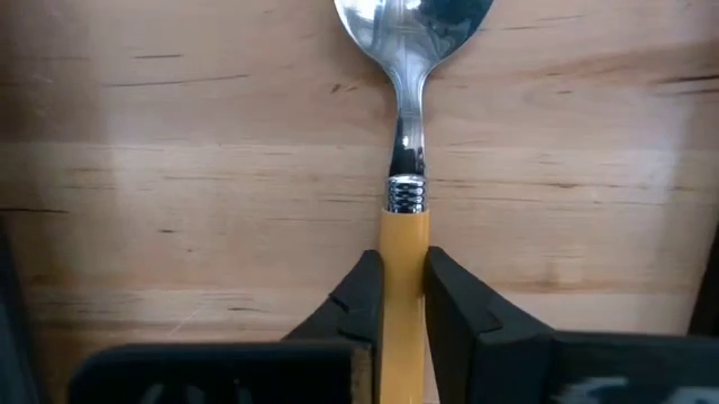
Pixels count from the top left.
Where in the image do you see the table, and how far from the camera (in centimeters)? (169, 168), 10.8 cm
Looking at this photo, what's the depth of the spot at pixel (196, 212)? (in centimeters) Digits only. 11.2
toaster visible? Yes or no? No.
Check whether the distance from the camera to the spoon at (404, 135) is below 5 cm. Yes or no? No.
